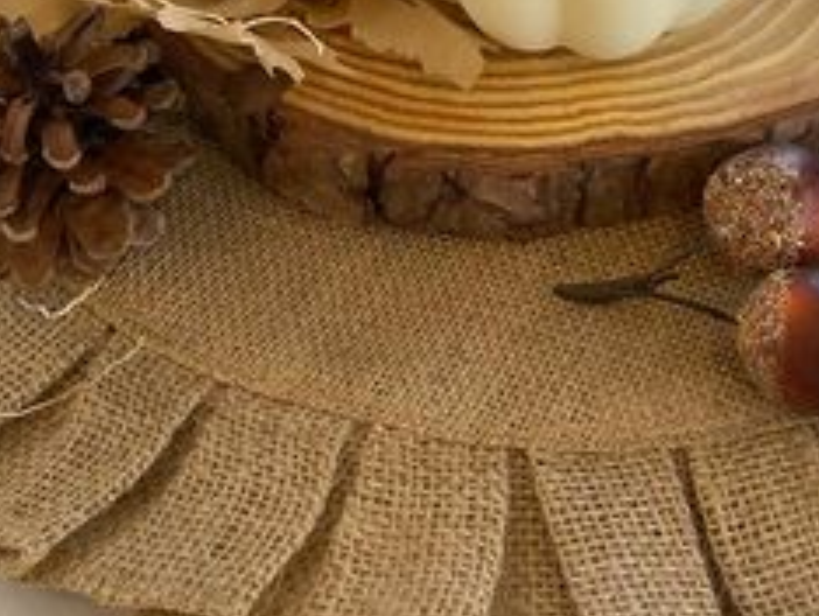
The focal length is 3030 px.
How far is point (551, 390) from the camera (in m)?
0.81
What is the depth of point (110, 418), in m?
0.80
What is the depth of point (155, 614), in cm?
76.5
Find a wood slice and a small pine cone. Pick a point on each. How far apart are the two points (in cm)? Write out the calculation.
Wood slice: at (638, 103), depth ≈ 84.2 cm
Small pine cone: at (61, 145), depth ≈ 82.3 cm
Offset across the image ≈ 15.8 cm
Depth offset = 84.2 − 82.3 = 1.9 cm
Straight-line distance = √(offset across the image² + depth offset²) = √(15.8² + 1.9²) = 15.9 cm
